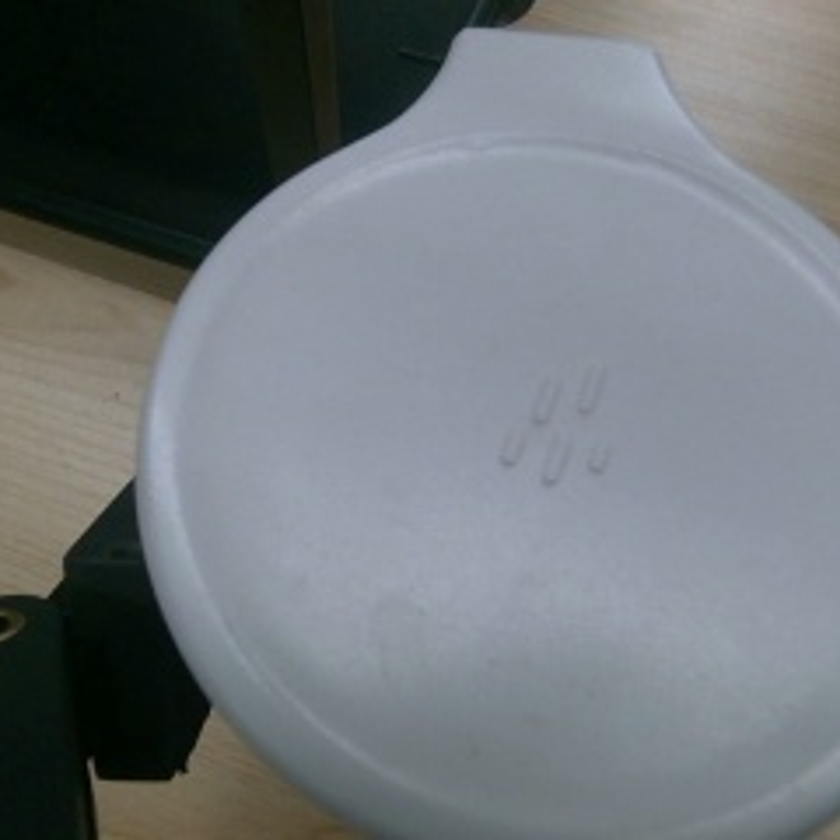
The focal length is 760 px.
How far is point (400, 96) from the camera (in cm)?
22.3
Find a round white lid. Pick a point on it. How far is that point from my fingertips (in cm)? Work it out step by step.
Where the fingertips would meet: at (482, 463), depth ≈ 11.2 cm
Round white lid: at (554, 481), depth ≈ 6.8 cm
Forward = object depth − fingertip depth = 6.8 − 11.2 = -4.4 cm
Right of the fingertips ≈ 0.3 cm
Down from the fingertips ≈ -0.1 cm
Total distance = √(forward² + right² + down²) = √((-4.4)² + 0.3² + (-0.1)²) = 4.4 cm
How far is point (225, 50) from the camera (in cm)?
23.0
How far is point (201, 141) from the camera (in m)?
0.215
